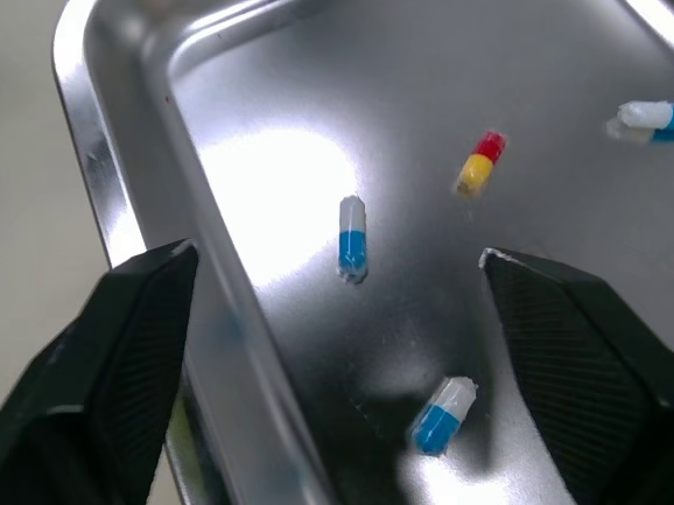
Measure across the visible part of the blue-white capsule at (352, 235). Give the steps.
Actual size: about 2.7 cm
Edges: (352, 196), (352, 281)
Size in the image = 281 - 196 = 85 px
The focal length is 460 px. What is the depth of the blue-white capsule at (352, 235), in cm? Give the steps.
Depth = focal length * actual size / size in the image = 460 * 2.7 / 85 = 14.6 cm
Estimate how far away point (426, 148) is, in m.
0.15
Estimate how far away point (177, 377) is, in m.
0.09
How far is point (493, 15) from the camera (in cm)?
16.9
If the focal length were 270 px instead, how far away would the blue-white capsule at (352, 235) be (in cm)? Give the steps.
Depth = focal length * actual size / size in the image = 270 * 2.7 / 85 = 8.6 cm
